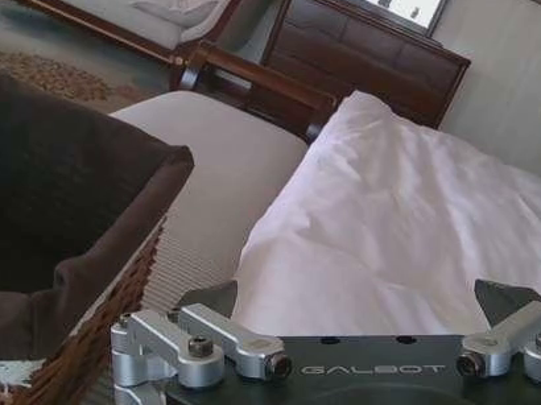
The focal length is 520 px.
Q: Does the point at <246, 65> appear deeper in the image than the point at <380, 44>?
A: No.
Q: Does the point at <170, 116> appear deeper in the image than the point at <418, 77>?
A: No.
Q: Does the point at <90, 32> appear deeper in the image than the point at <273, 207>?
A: Yes.
